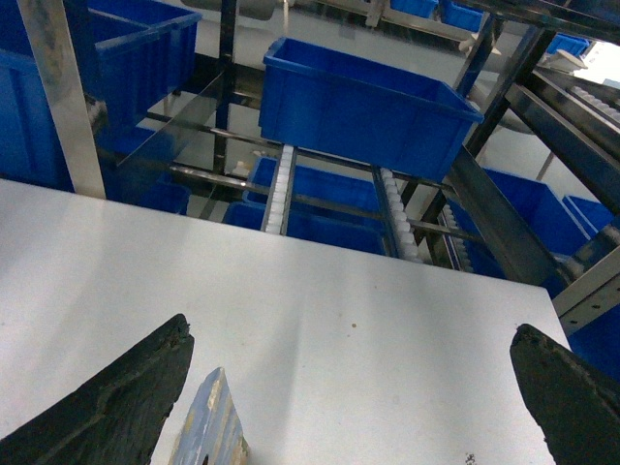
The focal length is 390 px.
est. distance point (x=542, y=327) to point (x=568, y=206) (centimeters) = 101.3
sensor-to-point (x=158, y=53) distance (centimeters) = 76.0
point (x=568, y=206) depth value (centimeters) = 129.6
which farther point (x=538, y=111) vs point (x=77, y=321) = point (x=538, y=111)
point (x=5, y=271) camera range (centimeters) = 37.4
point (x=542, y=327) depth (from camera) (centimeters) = 48.4
